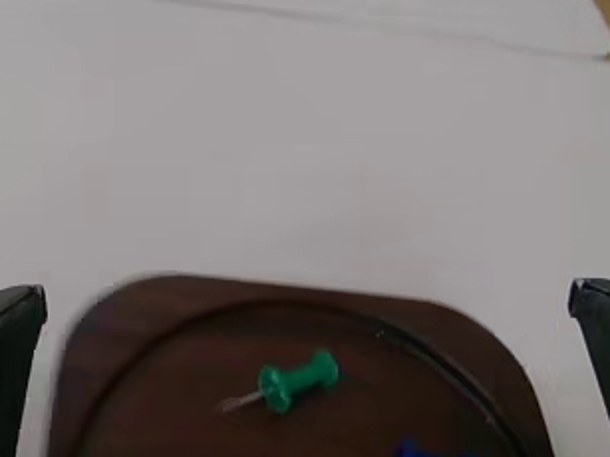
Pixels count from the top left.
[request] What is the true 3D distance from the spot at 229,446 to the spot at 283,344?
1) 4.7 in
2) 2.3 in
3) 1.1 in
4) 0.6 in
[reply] 3
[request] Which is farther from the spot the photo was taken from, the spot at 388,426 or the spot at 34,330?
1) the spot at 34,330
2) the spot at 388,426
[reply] 2
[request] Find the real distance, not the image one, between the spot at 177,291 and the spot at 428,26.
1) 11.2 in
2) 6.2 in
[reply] 2
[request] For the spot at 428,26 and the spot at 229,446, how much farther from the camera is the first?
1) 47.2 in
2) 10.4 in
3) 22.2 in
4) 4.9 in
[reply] 4
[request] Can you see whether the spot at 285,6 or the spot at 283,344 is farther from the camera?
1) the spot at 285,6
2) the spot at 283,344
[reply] 1
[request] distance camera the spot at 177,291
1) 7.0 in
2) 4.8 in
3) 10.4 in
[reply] 1
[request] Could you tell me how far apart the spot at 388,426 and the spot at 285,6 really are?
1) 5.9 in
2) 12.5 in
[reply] 1
